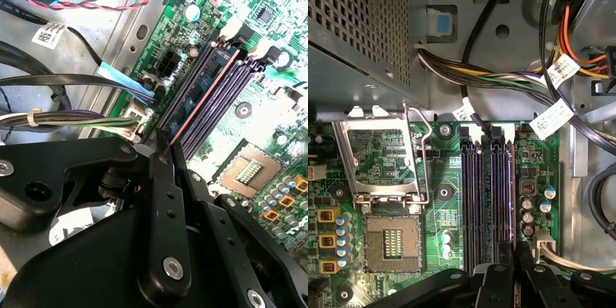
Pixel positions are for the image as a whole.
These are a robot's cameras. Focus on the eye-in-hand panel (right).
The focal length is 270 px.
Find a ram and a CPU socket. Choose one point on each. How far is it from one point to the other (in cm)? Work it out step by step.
Ram: at (511, 197), depth ≈ 18.0 cm
CPU socket: at (392, 245), depth ≈ 19.1 cm
Difference across the image ≈ 9.1 cm
Depth difference = 19.1 − 18.0 = 1.1 cm
Distance = √(difference across the image² + depth difference²) = √(9.1² + 1.1²) = 9.2 cm
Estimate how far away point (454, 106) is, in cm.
19.3
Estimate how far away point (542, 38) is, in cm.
14.0
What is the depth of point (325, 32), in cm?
7.7
